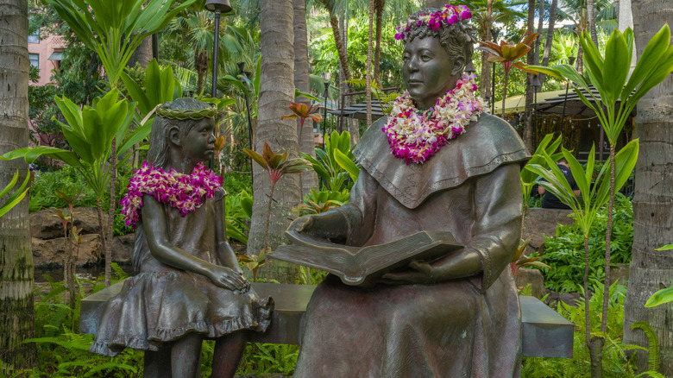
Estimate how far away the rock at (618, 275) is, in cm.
610.5
